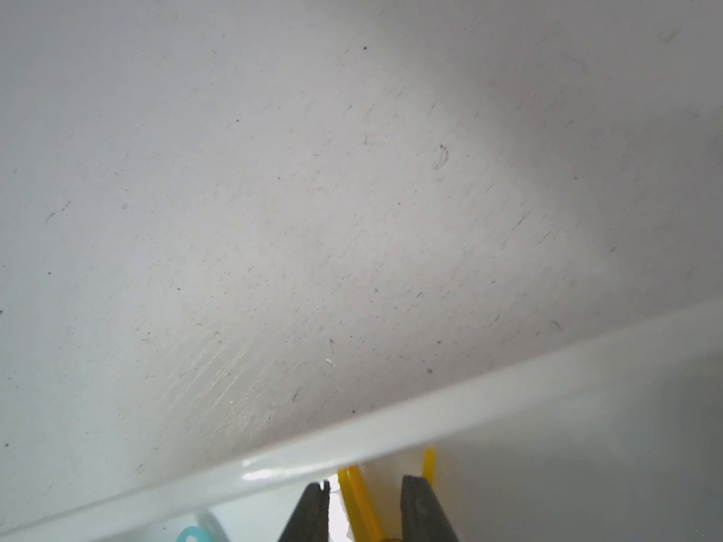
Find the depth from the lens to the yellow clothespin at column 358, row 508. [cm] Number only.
9.9
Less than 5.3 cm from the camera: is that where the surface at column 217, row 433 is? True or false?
false
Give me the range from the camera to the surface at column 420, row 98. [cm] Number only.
13.1
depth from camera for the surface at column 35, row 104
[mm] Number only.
161
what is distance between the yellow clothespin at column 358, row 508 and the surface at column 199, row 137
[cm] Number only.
14.0
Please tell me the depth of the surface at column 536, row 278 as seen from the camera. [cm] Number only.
11.4
